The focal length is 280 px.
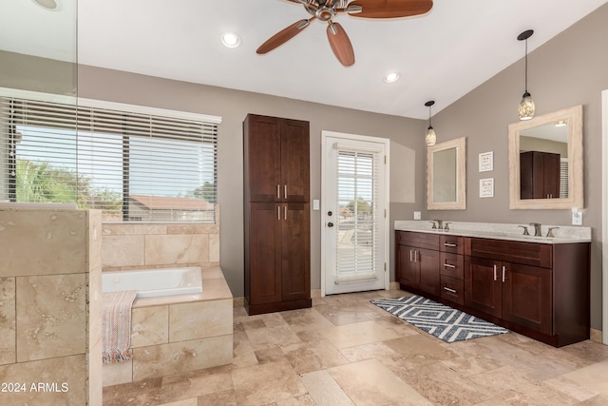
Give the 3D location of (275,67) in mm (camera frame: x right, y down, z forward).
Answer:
(-316, -1470, 3086)

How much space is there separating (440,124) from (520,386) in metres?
3.40

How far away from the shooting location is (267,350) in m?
2.36

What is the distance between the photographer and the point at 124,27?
2.45 m

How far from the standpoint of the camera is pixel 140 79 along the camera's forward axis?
3.05 metres

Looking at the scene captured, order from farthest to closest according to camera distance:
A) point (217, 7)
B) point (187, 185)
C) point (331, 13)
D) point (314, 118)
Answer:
point (314, 118) > point (187, 185) > point (217, 7) > point (331, 13)

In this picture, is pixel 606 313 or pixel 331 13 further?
pixel 606 313

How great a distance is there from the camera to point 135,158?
303cm

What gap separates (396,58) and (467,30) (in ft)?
2.21

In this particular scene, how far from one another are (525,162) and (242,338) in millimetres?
3491

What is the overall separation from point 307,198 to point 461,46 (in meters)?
2.28

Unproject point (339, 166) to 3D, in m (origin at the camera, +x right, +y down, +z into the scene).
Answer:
(0.49, -0.50, 3.91)

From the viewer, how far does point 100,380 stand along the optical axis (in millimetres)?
1131

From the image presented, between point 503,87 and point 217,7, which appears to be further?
point 503,87

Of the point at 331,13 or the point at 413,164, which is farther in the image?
the point at 413,164

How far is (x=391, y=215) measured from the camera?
423 cm

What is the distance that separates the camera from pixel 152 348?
1.98m

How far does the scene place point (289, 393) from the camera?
5.95 ft

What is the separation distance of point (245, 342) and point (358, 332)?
1.07 meters

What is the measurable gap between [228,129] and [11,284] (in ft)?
8.96

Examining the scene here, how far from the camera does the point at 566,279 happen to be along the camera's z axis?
8.07 ft

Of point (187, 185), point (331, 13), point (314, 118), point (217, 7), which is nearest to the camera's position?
point (331, 13)

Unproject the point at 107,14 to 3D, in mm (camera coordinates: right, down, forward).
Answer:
(-1611, -1545, 2326)
